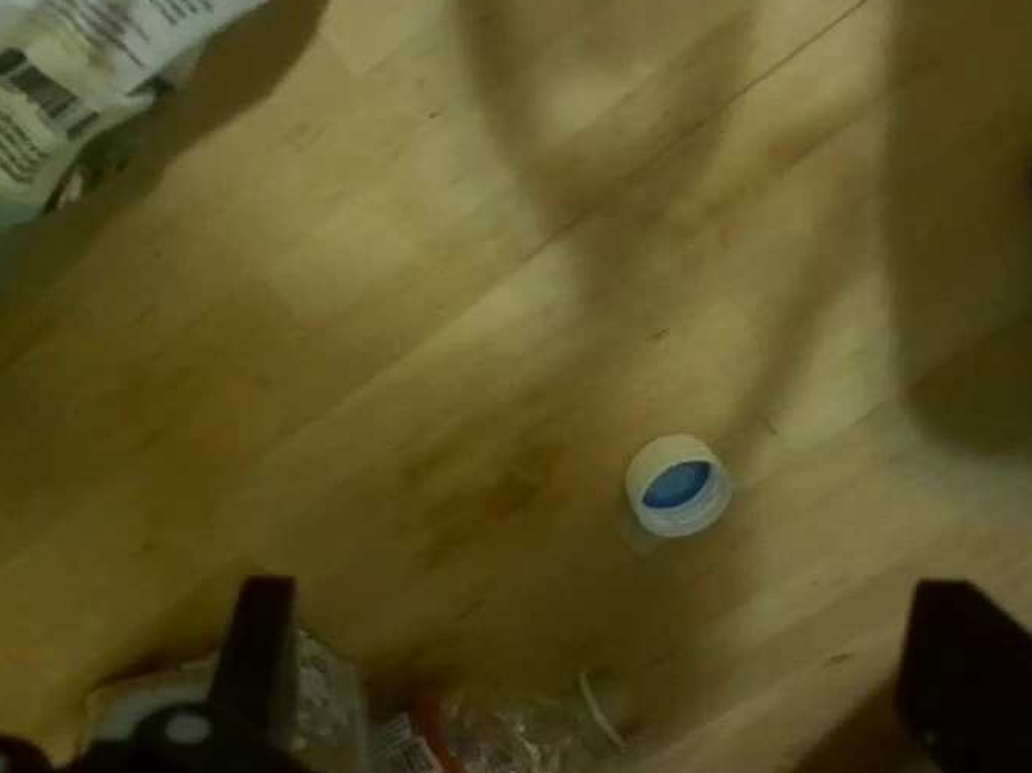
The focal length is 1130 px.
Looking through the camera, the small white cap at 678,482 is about 14 inches away.
